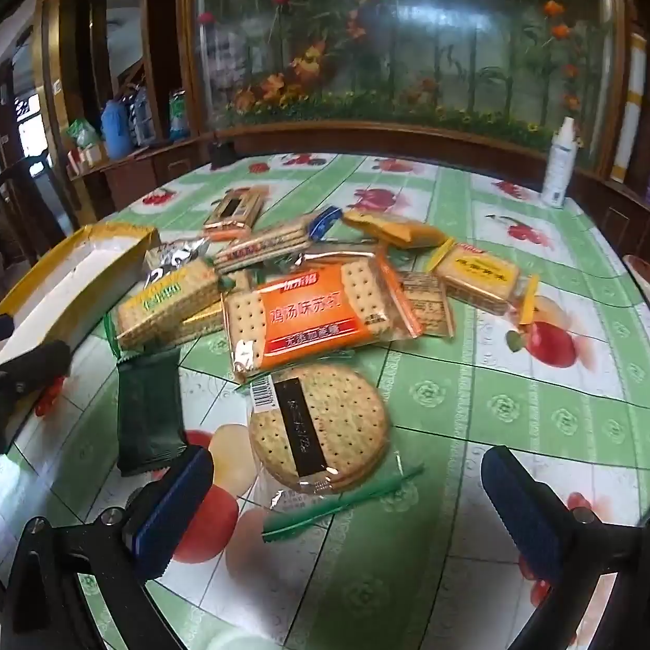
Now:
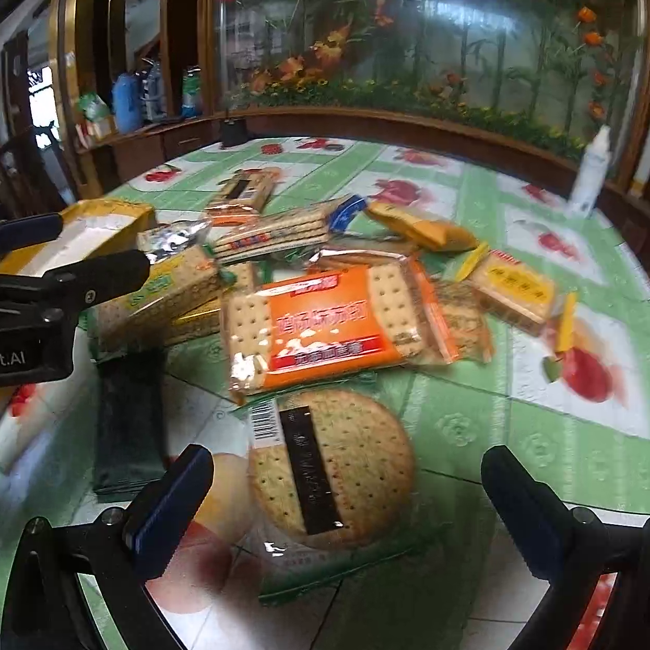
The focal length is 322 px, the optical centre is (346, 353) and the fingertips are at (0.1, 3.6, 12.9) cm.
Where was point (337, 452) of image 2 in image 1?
[322, 411]
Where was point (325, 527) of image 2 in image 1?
[313, 469]
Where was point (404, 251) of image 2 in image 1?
[375, 250]
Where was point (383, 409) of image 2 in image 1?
[359, 377]
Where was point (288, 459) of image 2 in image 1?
[282, 420]
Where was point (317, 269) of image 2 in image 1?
[301, 270]
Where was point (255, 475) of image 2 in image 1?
[256, 434]
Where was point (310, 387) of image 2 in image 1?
[299, 364]
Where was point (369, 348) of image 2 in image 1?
[344, 329]
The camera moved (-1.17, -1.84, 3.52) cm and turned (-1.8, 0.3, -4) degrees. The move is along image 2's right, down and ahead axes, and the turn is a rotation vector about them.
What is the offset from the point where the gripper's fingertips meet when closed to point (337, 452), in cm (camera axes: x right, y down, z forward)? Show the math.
Match in image 1: (322, 411)
Lens distortion: small
With the camera's turn undone = (322, 411) rotated by (1.8, -0.3, 4) degrees = (317, 399)
Parallax in y = 399 − 452 = -53 px
Pixels from centre = 399 − 353 = 46 px
Depth = (focal length × move down − pixels from centre × move ahead) / parallax = (322 × (-1.84) − 46 × 3.52) / (-53) = (-592.48 − 161.92) / (-53) = -754.4 / (-53) = 14.2 cm
Right of the camera = (x − centre x) × depth / focal length = (337 − 346) × 14.2 / 322 = -0.4 cm
Down from the camera = (y − centre y) × depth / focal length = (452 − 353) × 14.2 / 322 = 4.4 cm
Offset = (right, down, depth) − fingertips = (-0.4, 4.4, 14.2) − (0.1, 3.6, 12.9) = (-0.5, 0.8, 1.3) cm
Between the fingers? maybe
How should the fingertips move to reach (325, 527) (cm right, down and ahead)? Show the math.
Match in image 1: (313, 469)
Lens distortion: too large to triangulate
Estimated depth ≈ 11.4 cm
Right of the camera ≈ -0.8 cm
Down from the camera ≈ 6.9 cm
Offset = (right, down, depth) − fingertips = (-0.8, 6.9, 11.4) − (0.1, 3.6, 12.9) = (-0.9, 3.3, -1.5) cm
Between the fingers? no
